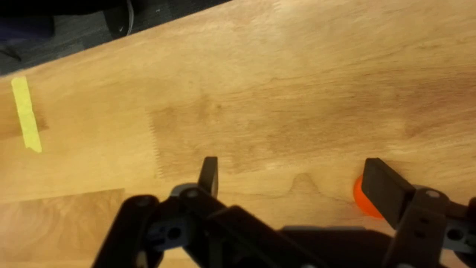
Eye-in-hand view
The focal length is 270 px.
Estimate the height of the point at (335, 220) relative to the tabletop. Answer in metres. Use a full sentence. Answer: The point at (335, 220) is 0.000 m above the tabletop.
